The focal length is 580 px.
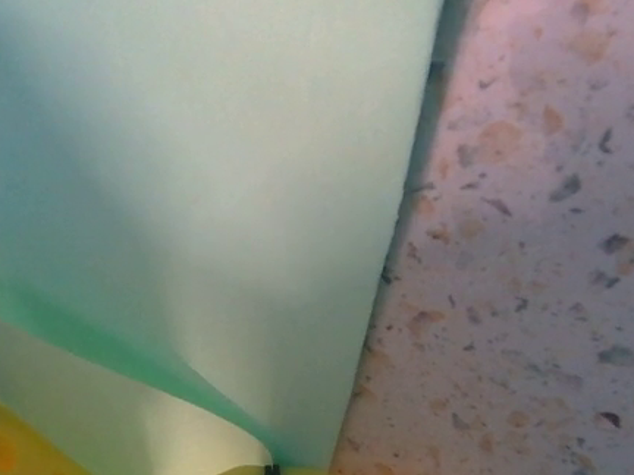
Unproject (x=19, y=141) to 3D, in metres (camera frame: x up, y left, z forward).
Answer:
(0.017, 0.054, 0.100)

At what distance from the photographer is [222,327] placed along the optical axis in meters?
0.090

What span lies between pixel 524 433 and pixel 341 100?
0.049m

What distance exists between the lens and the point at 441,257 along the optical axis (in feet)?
0.246

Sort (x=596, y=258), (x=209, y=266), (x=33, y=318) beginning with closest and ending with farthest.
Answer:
1. (x=596, y=258)
2. (x=209, y=266)
3. (x=33, y=318)

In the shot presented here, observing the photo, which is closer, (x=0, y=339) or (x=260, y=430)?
(x=260, y=430)

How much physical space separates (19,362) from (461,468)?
3.38 inches

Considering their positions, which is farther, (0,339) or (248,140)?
(0,339)

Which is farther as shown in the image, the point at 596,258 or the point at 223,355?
the point at 223,355

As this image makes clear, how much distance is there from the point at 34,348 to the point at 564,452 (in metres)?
0.094

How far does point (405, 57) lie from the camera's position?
70 millimetres

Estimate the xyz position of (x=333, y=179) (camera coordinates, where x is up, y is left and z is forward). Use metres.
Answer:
(0.007, -0.002, 0.077)

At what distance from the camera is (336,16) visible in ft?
0.235

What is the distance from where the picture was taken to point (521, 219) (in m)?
0.070

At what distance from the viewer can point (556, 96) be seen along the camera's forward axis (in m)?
0.065

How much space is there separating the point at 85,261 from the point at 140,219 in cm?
1.6

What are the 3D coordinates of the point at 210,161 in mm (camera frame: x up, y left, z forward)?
(11, 16, 84)

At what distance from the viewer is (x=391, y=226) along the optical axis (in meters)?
0.076

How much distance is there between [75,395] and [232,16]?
0.241 ft

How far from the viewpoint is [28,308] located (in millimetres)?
108

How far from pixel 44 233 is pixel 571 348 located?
88 mm

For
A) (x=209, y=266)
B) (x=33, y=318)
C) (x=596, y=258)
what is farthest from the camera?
(x=33, y=318)

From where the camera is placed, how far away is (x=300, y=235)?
81 millimetres
